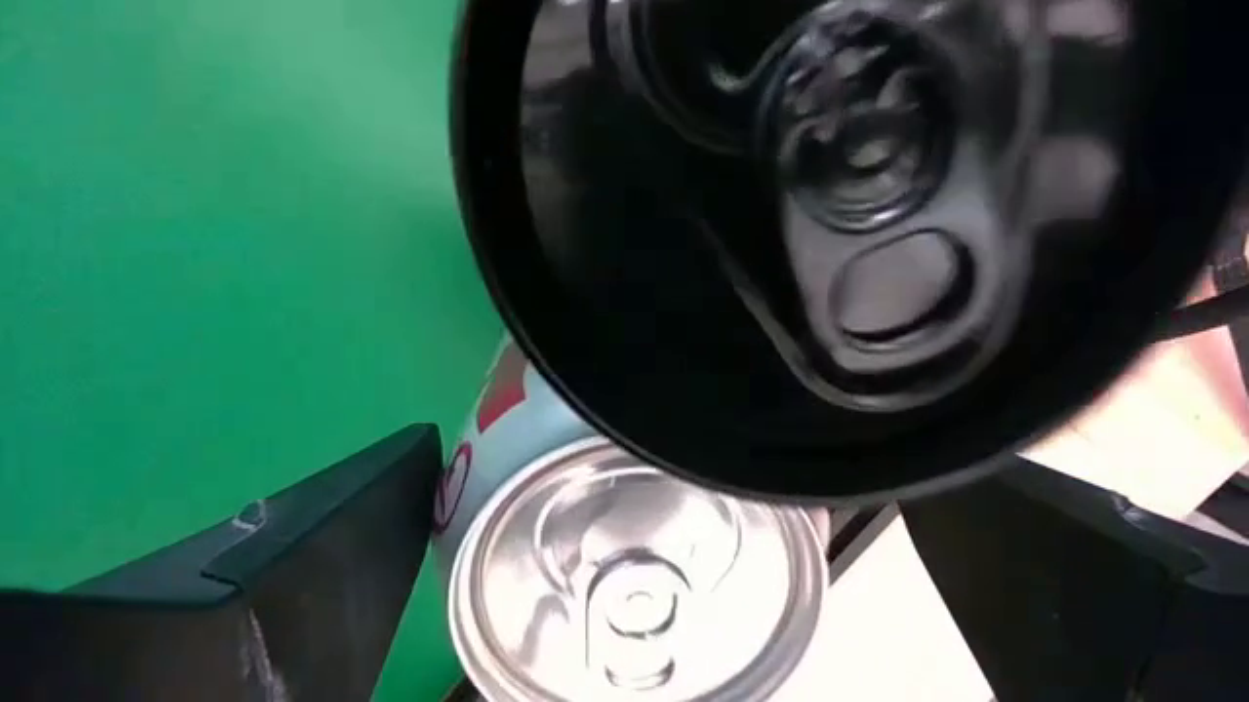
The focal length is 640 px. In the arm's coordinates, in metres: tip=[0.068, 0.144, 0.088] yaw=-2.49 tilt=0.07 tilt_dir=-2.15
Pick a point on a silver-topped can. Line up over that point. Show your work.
Silver-topped can: pixel (635, 566)
Where the gripper would land: (678, 458)
Offset right in the picture ≈ -0.009 m
Offset up in the picture ≈ -0.006 m
Picture right, in the arm's axes = (cos(yaw), sin(yaw)) = (cos(-2.49), sin(-2.49)) = (-0.795, -0.606)
Picture up, in the arm's axes = (-sin(yaw), cos(yaw)) = (0.606, -0.795)
Move = offset right × picture right + offset up × picture up = -0.009 × (-0.795, -0.606) + (-0.006) × (0.606, -0.795) = (0.004, 0.010) m
Goal = tip + move = (0.068, 0.144) + (0.004, 0.010) = (0.072, 0.154) m
Length of the move = √(0.004² + 0.010²) = 0.011 m
Lined up before moving (within 0.02 m)? 0.011 < 0.02, so yes
